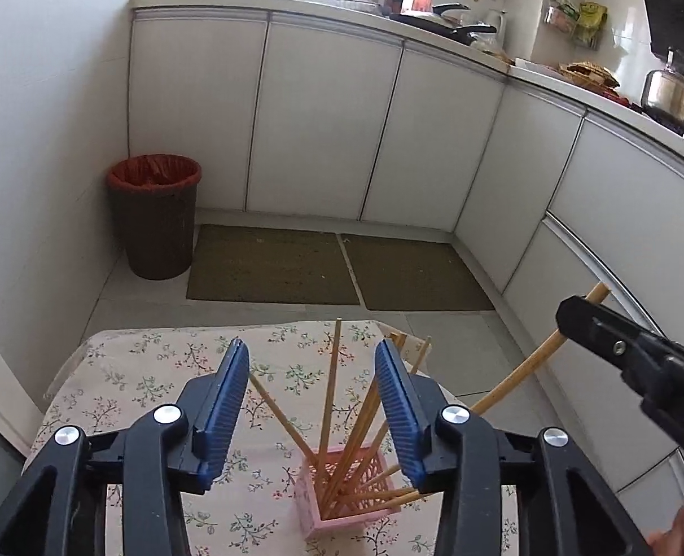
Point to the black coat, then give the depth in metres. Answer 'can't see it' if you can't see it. can't see it
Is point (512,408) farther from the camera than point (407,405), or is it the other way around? point (512,408)
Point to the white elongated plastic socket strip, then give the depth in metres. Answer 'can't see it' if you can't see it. can't see it
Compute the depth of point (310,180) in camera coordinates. about 1.101 m
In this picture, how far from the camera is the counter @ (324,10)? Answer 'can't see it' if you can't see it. about 0.746 m
